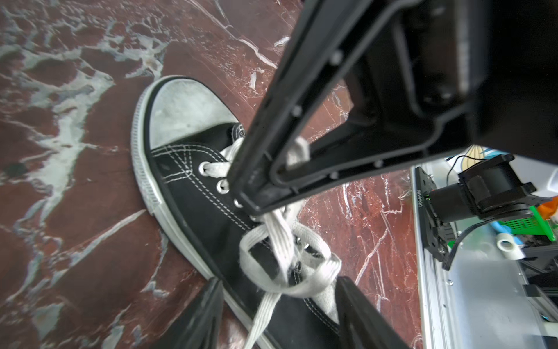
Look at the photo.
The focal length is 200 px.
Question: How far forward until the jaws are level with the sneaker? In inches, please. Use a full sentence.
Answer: The gripper's remaining advance to be level with the sneaker is 1.8 inches.

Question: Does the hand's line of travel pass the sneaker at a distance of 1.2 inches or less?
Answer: No.

